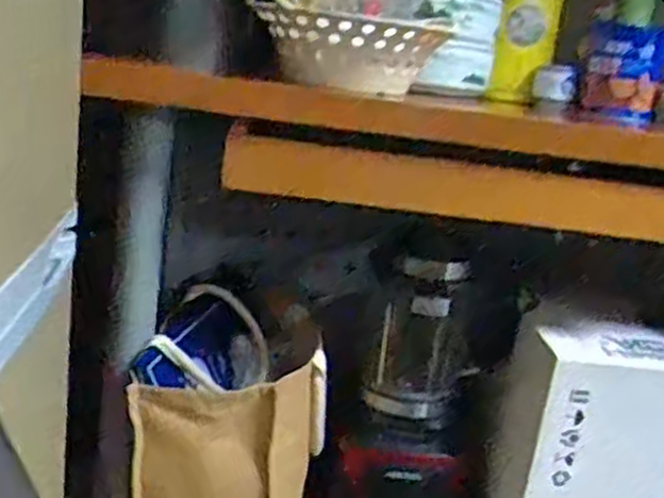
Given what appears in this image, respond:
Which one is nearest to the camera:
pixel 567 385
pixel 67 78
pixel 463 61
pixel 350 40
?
pixel 67 78

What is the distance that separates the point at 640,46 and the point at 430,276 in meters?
0.41

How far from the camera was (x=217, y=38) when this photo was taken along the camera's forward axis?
1.01m

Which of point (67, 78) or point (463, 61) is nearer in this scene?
point (67, 78)

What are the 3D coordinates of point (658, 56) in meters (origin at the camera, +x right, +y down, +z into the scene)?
(0.423, -0.249, 1.106)

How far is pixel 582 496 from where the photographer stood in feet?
3.45

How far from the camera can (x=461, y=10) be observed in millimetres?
1122

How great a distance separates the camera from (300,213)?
1.14 m

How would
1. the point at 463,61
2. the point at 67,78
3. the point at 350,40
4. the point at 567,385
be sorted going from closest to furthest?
the point at 67,78 → the point at 350,40 → the point at 567,385 → the point at 463,61

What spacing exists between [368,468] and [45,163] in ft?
2.35

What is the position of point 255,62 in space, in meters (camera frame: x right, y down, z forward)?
(-0.090, -0.221, 0.995)

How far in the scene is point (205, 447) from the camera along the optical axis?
97.3 cm

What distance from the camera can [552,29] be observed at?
119.7 centimetres

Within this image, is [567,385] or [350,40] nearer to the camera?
[350,40]

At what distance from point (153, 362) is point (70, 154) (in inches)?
13.45

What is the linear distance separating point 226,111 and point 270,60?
12.2 centimetres

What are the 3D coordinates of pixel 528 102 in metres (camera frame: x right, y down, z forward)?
(0.287, -0.214, 1.241)

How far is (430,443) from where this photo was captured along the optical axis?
3.863ft

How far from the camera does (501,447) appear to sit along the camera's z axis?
1170 mm

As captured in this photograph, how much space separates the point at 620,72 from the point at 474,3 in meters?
0.23

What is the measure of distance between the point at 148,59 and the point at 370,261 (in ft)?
1.27

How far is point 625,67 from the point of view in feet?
3.79

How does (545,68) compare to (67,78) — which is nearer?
(67,78)
